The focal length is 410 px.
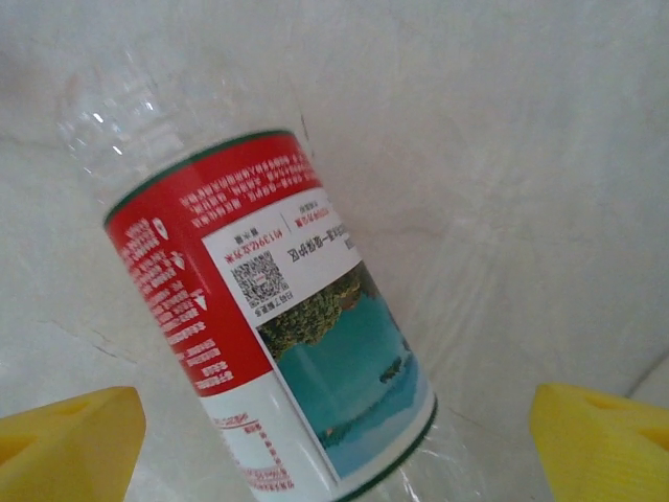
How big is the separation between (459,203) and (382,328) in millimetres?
78

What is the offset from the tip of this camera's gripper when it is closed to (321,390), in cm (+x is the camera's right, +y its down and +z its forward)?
(-0.3, -0.2, 0.6)

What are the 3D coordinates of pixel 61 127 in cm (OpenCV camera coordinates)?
(-10.2, -4.8, 15.4)

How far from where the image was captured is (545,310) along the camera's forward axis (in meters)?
0.17

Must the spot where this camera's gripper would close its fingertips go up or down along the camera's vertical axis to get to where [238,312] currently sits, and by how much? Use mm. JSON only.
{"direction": "up", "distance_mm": 21}

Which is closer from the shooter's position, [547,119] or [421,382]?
[421,382]

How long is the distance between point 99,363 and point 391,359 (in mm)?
115

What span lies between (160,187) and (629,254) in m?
0.18

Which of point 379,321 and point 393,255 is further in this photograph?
point 393,255

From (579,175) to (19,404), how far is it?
0.783ft

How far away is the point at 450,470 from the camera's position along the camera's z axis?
0.542 ft

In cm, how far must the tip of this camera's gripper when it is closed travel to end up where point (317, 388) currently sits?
0.7

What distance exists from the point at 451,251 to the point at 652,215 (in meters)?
0.09

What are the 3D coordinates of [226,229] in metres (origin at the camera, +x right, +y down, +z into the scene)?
(-0.024, -0.005, 0.096)

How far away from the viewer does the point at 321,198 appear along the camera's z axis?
4.54 inches

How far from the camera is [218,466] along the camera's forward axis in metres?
0.16

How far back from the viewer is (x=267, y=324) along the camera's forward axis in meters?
0.10

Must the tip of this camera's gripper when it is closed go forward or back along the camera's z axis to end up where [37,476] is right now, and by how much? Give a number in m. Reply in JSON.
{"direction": "back", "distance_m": 0.031}

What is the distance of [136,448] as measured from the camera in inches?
3.58

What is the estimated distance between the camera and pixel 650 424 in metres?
0.07

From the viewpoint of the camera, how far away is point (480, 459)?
166mm

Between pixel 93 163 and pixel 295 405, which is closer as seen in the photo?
pixel 295 405

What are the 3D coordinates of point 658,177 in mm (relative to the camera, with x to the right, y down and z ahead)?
(138, -32, 171)

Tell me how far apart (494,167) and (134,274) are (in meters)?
0.14

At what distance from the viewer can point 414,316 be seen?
0.16m
